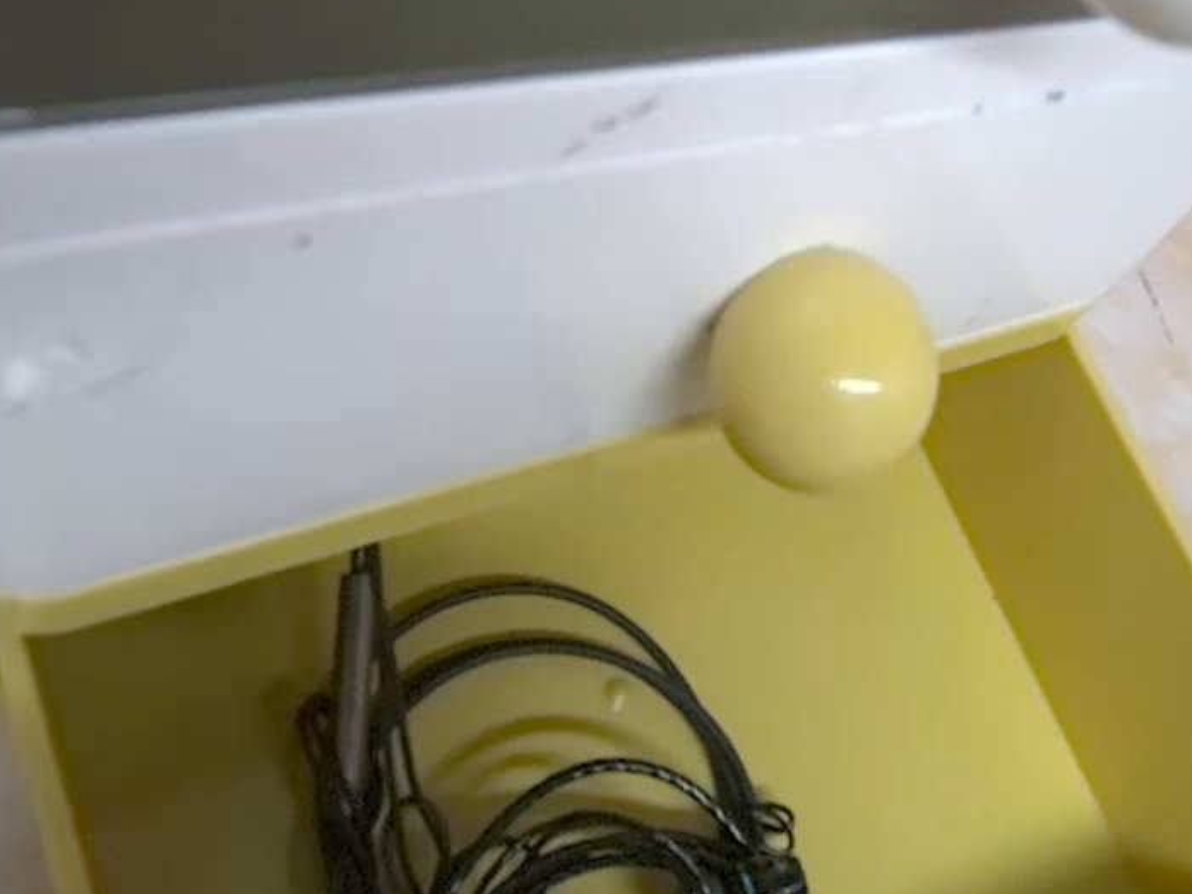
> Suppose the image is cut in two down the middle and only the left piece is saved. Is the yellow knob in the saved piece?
no
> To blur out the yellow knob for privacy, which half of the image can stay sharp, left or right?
left
